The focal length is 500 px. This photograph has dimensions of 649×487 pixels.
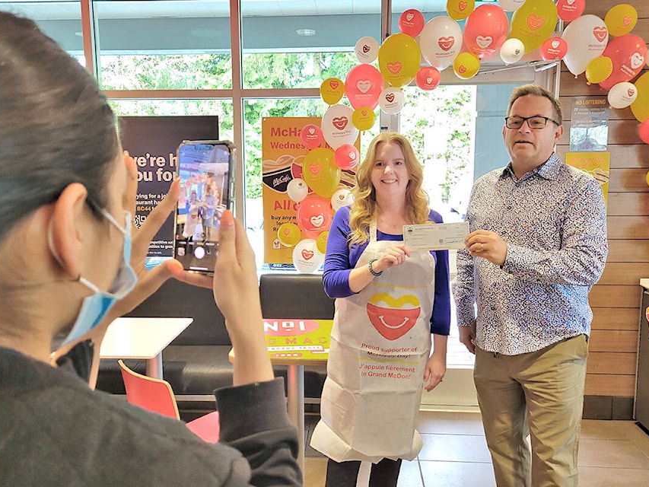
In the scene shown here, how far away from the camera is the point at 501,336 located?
203 centimetres

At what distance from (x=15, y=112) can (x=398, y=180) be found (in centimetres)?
176

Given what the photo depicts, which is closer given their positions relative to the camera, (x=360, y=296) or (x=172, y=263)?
(x=172, y=263)

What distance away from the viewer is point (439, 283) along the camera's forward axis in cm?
209

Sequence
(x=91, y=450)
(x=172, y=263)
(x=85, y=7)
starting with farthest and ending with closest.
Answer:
(x=85, y=7), (x=172, y=263), (x=91, y=450)

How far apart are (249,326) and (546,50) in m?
2.85

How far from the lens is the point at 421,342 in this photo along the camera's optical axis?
2.00 metres

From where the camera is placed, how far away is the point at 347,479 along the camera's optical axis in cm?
208

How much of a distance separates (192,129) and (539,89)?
2.58 meters

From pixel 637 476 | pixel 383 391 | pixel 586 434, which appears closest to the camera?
pixel 383 391

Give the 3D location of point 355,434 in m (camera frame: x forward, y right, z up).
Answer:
(1.99, 0.12, -0.75)

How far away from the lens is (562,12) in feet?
9.35

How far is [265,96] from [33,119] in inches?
136

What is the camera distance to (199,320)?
3729 mm

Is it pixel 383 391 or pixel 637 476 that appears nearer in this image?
pixel 383 391

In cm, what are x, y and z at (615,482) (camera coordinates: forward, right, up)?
(267, 155, -127)

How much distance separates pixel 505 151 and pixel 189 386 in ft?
8.65

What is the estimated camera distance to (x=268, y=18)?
381 centimetres

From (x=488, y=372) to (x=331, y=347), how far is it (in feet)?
2.21

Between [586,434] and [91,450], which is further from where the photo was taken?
[586,434]

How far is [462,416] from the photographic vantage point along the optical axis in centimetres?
345

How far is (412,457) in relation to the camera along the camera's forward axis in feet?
6.79

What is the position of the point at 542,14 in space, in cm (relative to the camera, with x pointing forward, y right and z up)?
(274, 119, 125)
